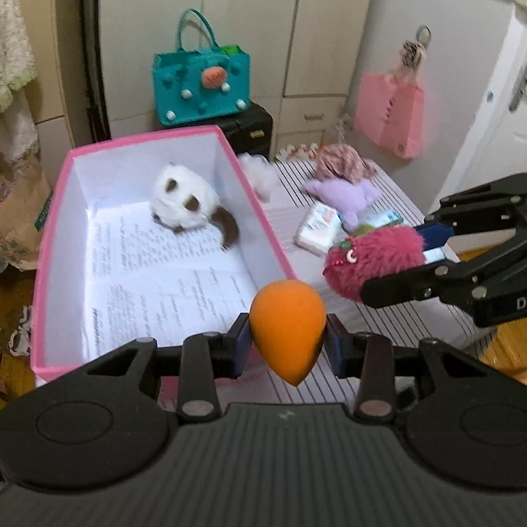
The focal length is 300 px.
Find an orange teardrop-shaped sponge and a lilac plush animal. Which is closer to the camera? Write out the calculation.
Orange teardrop-shaped sponge: pixel (287, 311), depth ≈ 12.9 cm
Lilac plush animal: pixel (343, 196), depth ≈ 42.5 cm
Depths: 12.9 < 42.5
Answer: orange teardrop-shaped sponge
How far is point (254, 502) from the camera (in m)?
0.034
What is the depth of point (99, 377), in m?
0.061
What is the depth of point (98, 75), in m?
0.567
